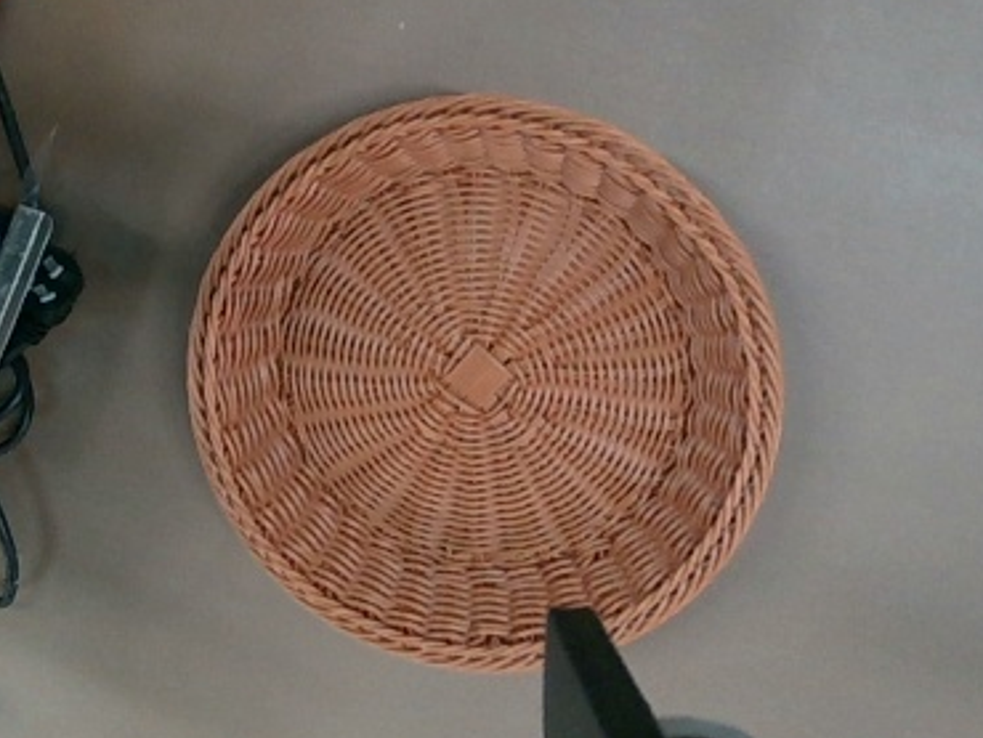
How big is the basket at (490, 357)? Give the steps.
Real size ≈ 28.9 cm
Edges: (276, 174), (695, 593)
Size in pixels = √((695 − 276)² + (593 − 174)²) = 593 px
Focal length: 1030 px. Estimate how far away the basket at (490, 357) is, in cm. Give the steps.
Depth = focal length × real size / size in pixels = 1030 × 28.9 / 593 = 50.2 cm
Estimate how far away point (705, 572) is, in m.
0.498
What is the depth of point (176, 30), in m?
0.557
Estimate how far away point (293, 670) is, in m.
0.613
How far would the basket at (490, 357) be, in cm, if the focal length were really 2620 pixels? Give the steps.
Depth = focal length × real size / size in pixels = 2620 × 28.9 / 593 = 127.7 cm
